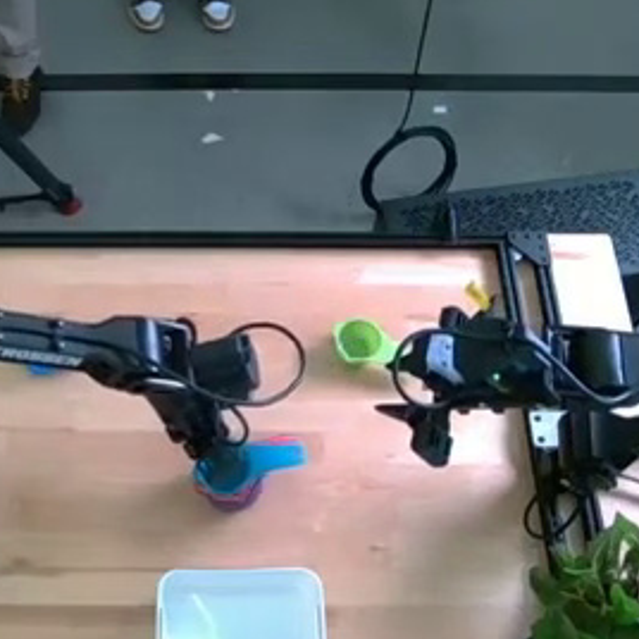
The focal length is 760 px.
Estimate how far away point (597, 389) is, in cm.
72.1
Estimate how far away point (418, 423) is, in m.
0.82
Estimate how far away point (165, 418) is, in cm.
87.2
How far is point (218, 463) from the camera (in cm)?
87.0
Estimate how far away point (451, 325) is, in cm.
86.0
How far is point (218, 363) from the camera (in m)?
0.81
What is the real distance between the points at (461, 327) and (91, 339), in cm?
41.7
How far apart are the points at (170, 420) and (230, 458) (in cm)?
8.1
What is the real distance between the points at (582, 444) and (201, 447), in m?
0.45
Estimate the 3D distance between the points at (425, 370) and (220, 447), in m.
0.25
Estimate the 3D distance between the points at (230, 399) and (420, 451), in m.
0.23
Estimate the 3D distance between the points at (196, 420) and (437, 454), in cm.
27.1
